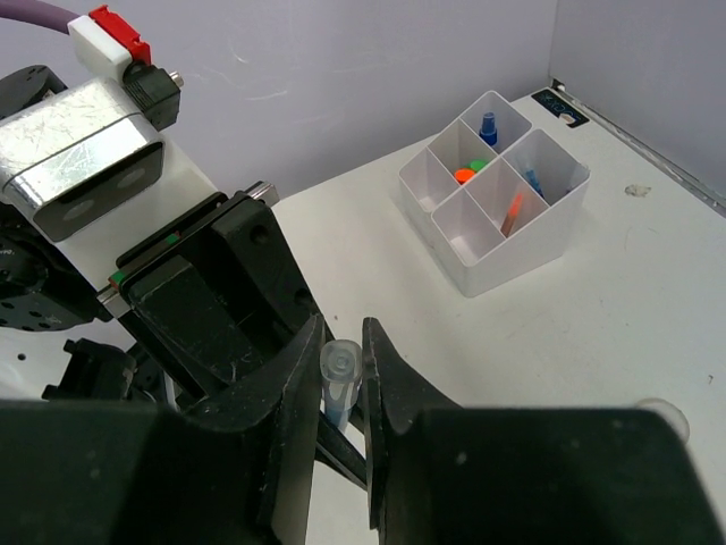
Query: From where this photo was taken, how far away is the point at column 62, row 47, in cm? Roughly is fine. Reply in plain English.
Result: The point at column 62, row 47 is at a depth of 50 centimeters.
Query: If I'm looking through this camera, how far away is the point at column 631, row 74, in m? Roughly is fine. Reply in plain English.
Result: From the lens, the point at column 631, row 74 is about 0.63 meters away.
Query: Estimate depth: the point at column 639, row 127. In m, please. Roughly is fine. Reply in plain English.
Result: From the lens, the point at column 639, row 127 is about 0.66 meters away.
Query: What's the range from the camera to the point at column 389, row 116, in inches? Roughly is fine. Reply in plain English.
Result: From the viewpoint of this photo, the point at column 389, row 116 is 29 inches away.
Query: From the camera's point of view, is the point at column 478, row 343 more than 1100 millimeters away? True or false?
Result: False.
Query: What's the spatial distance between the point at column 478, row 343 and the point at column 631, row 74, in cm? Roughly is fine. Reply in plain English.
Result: Going straight from the point at column 478, row 343 to the point at column 631, row 74 covers 46 centimeters.
